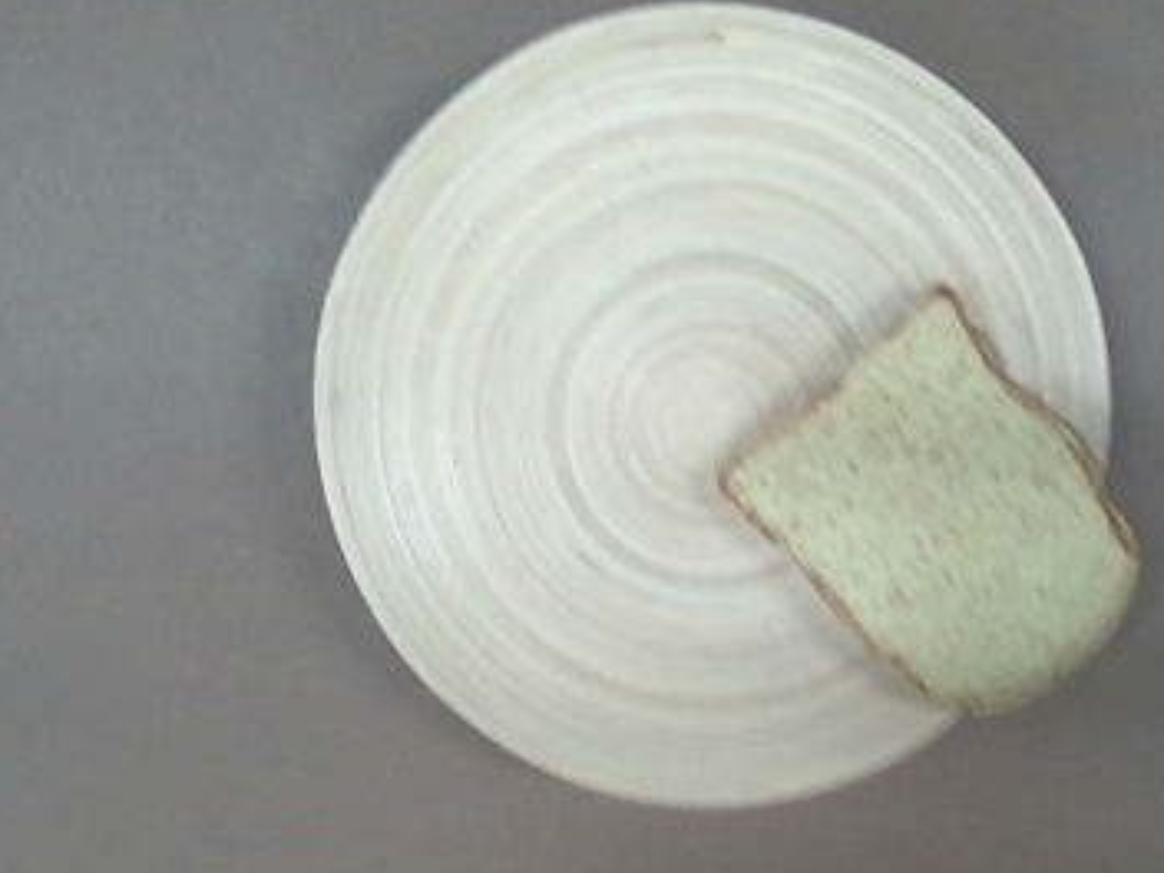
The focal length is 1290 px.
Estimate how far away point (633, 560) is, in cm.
52.6
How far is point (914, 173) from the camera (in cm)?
48.0
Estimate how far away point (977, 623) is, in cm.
49.0
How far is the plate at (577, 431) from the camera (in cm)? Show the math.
Real span ≈ 30.7 cm
Opposite edges: (494, 742), (898, 56)
Span in pixels = √((898 - 494)² + (742 - 56)²) = 796 px
Depth = focal length × real span / span in pixels = 1290 × 30.7 / 796 = 49.8 cm
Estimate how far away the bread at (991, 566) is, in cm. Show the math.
Real span ≈ 14.2 cm
Opposite edges: (830, 388), (1081, 665)
Span in pixels = √((1081 - 830)² + (665 - 388)²) = 374 px
Depth = focal length × real span / span in pixels = 1290 × 14.2 / 374 = 49.0 cm
